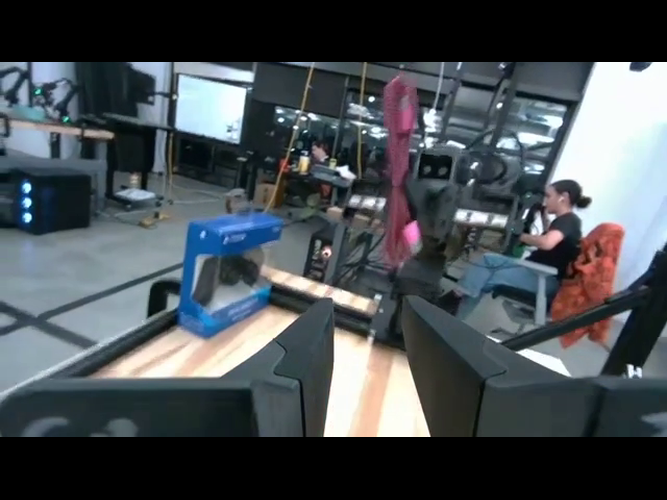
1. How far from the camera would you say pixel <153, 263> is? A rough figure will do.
2.6 m.
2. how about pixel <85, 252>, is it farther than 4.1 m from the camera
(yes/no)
No.
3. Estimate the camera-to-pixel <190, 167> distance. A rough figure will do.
5.0 m.
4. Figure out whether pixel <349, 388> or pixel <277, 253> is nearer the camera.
Pixel <349, 388>.
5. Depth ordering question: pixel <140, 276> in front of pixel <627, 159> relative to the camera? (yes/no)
Yes.
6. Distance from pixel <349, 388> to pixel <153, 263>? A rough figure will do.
2.5 m.
